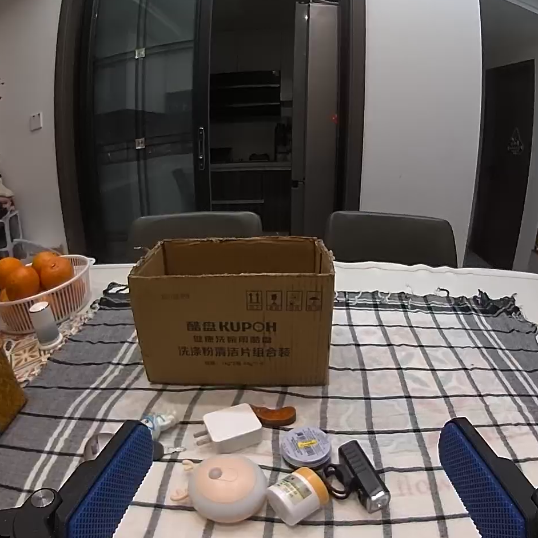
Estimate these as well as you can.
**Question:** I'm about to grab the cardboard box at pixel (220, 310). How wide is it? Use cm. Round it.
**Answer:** Roughly 22 centimetres.

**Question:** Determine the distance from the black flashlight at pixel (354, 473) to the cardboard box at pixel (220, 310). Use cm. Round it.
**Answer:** Estimated: 21 centimetres.

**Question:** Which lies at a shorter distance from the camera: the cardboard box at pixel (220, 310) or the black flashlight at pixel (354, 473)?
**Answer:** Going with the black flashlight.

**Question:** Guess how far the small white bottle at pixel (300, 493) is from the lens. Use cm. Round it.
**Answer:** Close to 26 centimetres.

